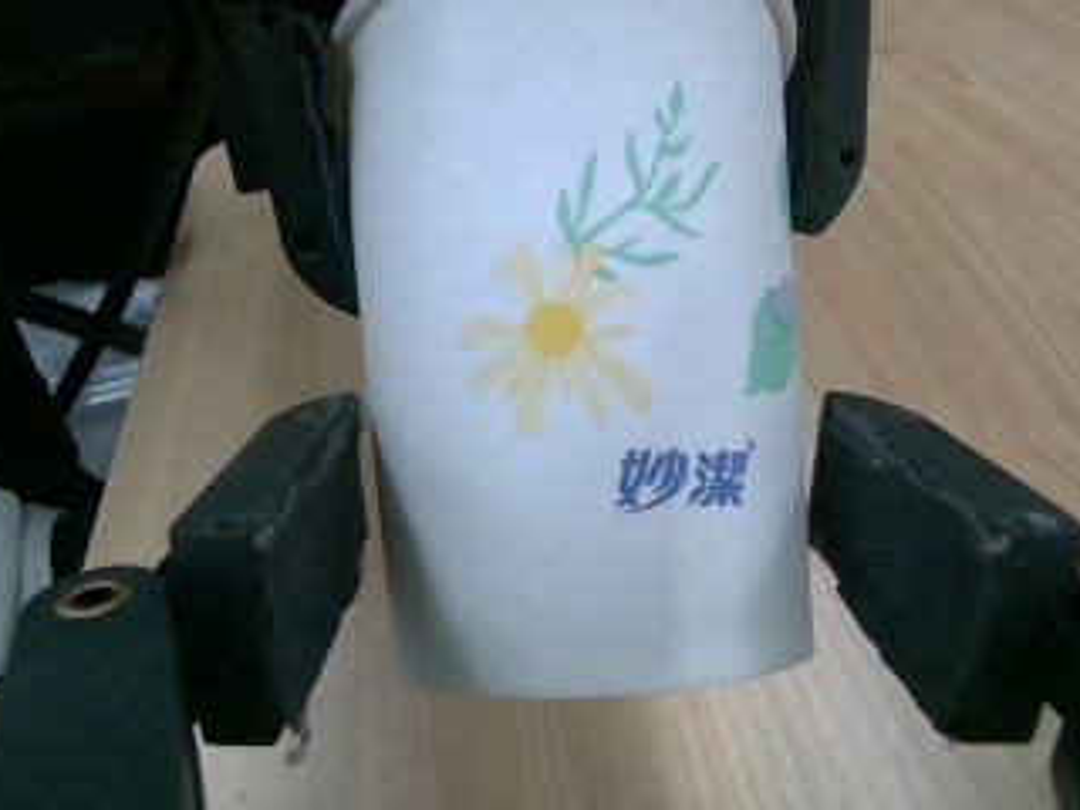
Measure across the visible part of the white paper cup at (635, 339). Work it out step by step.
True size: about 5.4 cm
Edges: (370, 355), (795, 331)
Size in pixels = sqrt((795 - 370)^2 + (355 - 331)^2) = 426 px
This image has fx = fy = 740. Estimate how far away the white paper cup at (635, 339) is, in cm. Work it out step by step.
Distance from the camera = focal length * true size / size in pixels = 740 * 5.4 / 426 = 9.4 cm
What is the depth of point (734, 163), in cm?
8.9
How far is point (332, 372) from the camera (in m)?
0.29
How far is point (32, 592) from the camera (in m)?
0.27
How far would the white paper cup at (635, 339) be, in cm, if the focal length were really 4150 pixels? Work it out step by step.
Distance from the camera = focal length * true size / size in pixels = 4150 * 5.4 / 426 = 52.6 cm
